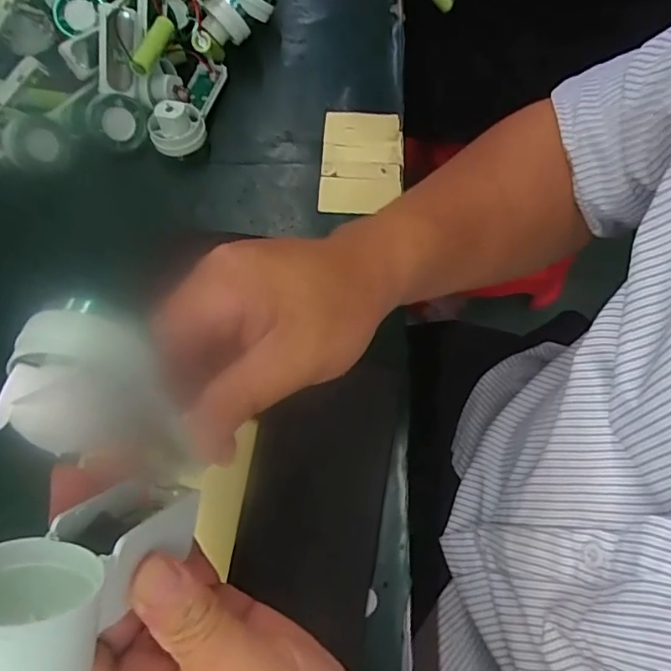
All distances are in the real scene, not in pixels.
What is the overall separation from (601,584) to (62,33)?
1.687 ft

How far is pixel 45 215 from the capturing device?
397mm

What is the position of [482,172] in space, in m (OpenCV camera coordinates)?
(0.085, -0.094, 0.313)

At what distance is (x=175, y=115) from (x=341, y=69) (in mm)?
151

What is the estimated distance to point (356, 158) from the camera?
40.5 cm

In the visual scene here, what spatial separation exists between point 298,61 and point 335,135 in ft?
0.297

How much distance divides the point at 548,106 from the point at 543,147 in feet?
0.132

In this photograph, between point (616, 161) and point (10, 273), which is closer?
point (616, 161)

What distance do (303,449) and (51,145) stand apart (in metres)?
0.278

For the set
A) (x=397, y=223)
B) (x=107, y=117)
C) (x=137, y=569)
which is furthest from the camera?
(x=107, y=117)

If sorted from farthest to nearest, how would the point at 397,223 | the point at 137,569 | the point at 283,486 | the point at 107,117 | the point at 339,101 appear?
1. the point at 339,101
2. the point at 107,117
3. the point at 283,486
4. the point at 397,223
5. the point at 137,569

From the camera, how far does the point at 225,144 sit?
410 millimetres

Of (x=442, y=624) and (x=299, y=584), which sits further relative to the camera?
(x=442, y=624)

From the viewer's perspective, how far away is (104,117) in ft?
1.268

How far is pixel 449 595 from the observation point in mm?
418

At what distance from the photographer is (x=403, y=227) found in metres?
0.270

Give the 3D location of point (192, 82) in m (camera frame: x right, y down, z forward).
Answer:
(-0.114, -0.202, 0.434)

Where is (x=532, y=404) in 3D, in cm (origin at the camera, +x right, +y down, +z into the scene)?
(14.0, 4.9, 38.7)

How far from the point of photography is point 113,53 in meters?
0.370

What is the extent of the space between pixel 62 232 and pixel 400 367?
268mm

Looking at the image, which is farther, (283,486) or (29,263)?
(29,263)

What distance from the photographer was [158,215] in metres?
0.394

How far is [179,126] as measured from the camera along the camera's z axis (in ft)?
1.266
